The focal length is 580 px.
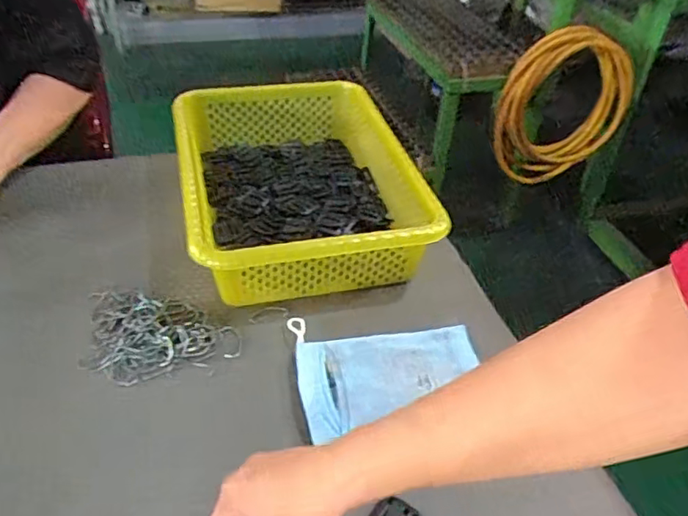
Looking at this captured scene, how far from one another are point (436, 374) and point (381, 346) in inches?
2.30

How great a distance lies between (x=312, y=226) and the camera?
2.198 feet

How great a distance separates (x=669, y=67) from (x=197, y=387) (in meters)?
1.582

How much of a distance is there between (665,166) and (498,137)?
2.250 feet

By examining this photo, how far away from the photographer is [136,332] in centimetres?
54.9

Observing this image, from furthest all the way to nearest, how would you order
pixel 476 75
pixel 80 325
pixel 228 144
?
pixel 476 75, pixel 228 144, pixel 80 325

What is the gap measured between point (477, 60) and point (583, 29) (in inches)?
10.24

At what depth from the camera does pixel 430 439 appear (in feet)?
1.008

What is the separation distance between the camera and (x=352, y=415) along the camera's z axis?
18.36 inches

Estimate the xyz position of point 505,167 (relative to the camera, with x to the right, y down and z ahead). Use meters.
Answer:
(0.434, -0.243, 1.545)

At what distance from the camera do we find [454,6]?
1804mm

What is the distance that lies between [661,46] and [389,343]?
4.453ft

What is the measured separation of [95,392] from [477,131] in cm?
124.8

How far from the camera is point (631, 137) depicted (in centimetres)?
168.6

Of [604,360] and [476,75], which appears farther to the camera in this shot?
[476,75]

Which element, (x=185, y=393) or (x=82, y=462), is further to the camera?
(x=185, y=393)

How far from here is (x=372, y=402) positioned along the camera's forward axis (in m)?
0.475

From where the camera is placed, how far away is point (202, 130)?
2.561ft

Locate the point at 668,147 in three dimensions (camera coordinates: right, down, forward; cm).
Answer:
(98.5, -33.5, 174.9)

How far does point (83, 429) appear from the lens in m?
0.479

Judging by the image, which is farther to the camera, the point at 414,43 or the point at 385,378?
the point at 414,43

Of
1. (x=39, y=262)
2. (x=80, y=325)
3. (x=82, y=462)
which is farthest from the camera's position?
(x=39, y=262)

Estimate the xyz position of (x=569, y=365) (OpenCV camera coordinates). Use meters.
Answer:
(0.113, 0.054, 0.289)
